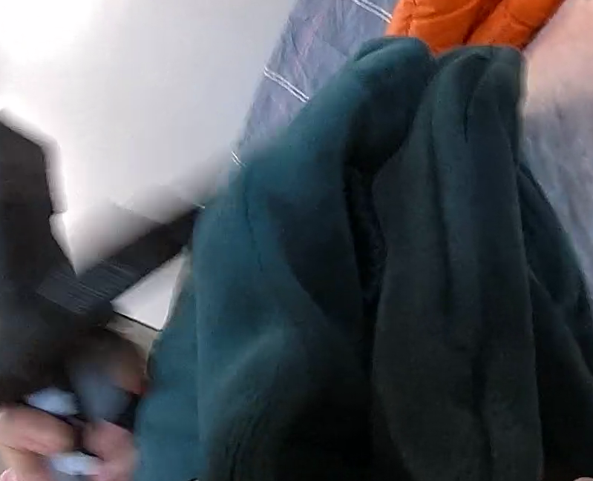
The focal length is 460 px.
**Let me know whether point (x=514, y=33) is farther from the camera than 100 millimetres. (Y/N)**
Y

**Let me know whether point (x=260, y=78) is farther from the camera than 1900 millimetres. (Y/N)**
N

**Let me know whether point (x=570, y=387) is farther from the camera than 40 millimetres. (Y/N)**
Y

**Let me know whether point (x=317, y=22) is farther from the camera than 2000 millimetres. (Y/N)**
N

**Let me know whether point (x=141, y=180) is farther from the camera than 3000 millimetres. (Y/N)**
N

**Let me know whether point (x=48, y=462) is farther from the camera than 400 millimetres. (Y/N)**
N

